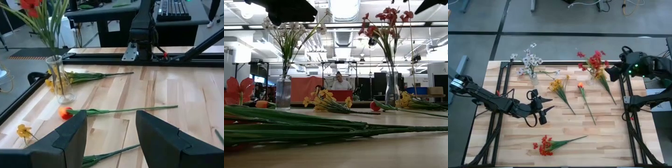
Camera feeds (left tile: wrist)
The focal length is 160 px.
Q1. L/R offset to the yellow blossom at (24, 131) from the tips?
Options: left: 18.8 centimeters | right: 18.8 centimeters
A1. left: 18.8 centimeters

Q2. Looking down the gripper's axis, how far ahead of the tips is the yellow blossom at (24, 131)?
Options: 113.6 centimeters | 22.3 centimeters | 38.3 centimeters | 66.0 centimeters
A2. 22.3 centimeters

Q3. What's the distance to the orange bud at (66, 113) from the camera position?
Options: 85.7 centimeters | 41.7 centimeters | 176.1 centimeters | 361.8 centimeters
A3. 41.7 centimeters

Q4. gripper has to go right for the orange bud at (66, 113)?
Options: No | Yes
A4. No

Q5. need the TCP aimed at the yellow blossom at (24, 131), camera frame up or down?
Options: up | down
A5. down

